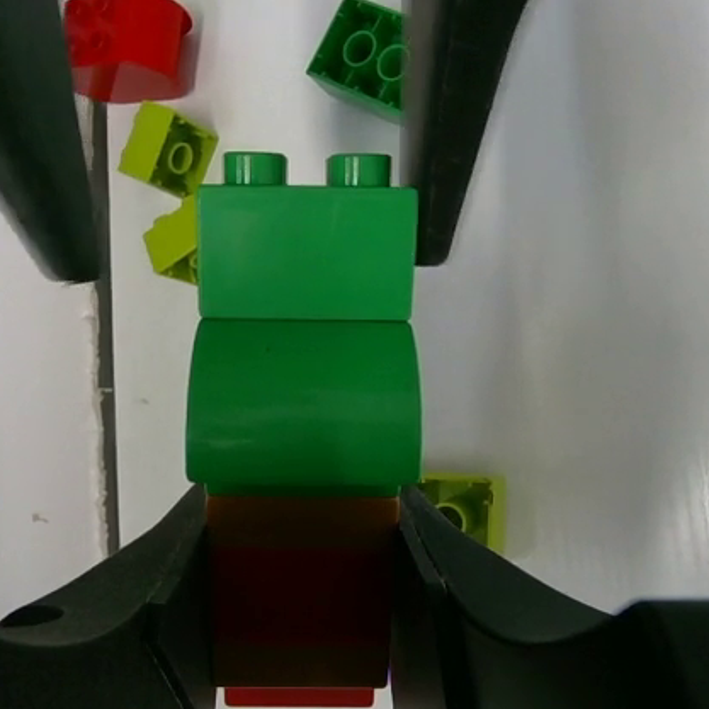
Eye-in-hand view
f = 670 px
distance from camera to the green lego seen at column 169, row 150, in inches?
~11.0in
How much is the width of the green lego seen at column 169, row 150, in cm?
~3.4cm
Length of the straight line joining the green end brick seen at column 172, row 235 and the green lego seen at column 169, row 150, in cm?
~4.1cm
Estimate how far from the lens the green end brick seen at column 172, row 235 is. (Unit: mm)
~268mm
